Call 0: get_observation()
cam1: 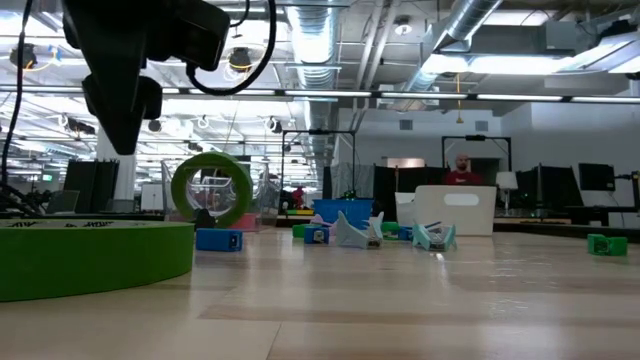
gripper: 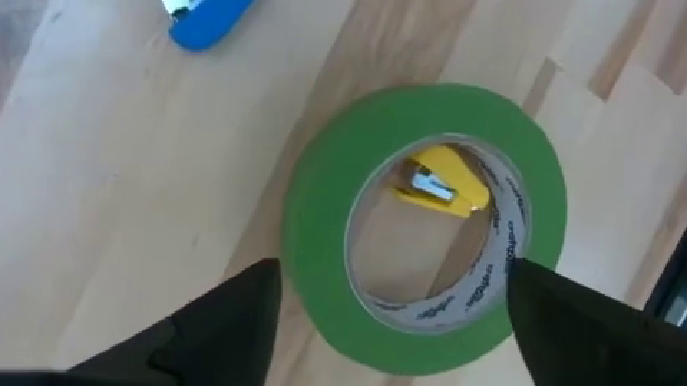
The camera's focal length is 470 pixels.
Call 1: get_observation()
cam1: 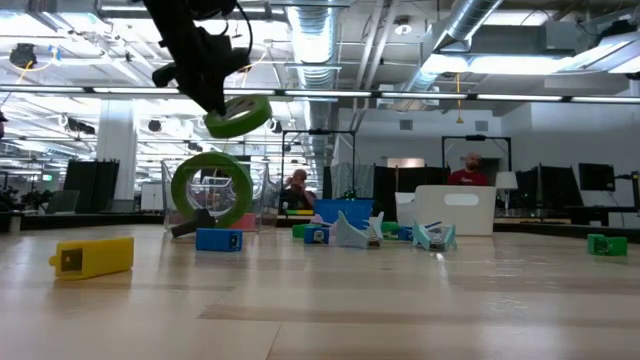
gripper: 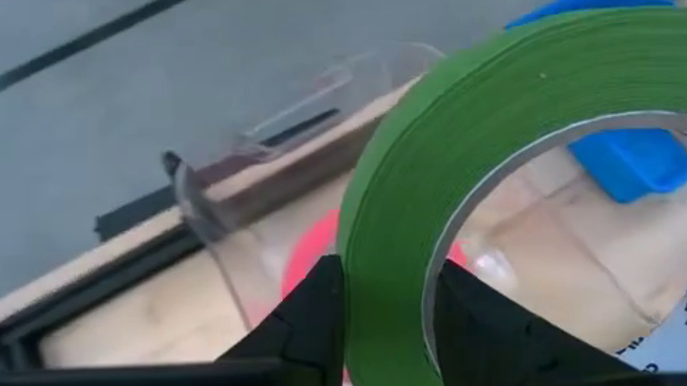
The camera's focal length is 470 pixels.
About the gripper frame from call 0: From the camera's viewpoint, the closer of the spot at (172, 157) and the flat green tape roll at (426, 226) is the spot at (172, 157).
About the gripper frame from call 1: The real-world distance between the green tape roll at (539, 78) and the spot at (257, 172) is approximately 26.9 cm.
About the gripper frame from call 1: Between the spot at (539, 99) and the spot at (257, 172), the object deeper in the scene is the spot at (257, 172).
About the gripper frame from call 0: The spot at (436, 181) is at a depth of 18.6 cm.
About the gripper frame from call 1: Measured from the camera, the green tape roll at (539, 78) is 9.1 cm away.
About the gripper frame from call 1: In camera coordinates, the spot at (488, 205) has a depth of 33.4 cm.
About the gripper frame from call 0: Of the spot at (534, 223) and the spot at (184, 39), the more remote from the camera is the spot at (534, 223).
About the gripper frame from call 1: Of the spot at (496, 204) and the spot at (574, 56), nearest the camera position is the spot at (574, 56).
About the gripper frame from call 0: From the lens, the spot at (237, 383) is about 7.8 cm away.
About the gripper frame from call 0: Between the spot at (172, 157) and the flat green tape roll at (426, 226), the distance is 10.9 cm.
